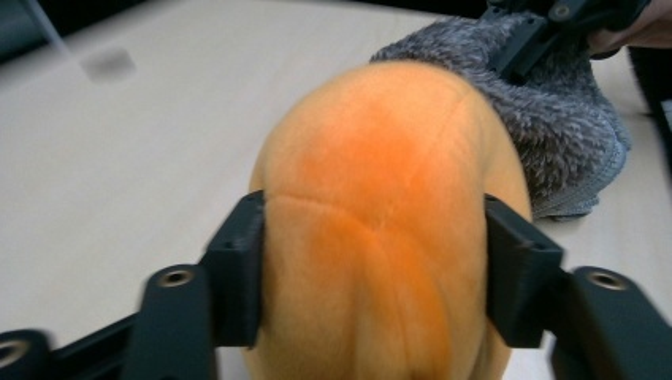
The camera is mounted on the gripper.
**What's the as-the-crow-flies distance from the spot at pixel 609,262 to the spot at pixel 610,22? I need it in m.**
0.122 meters

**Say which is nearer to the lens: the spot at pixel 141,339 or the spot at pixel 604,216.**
the spot at pixel 141,339

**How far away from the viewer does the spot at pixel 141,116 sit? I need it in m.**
0.365 meters

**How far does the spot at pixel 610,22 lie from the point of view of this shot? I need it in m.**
0.147 meters

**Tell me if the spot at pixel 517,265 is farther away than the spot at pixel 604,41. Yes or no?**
no

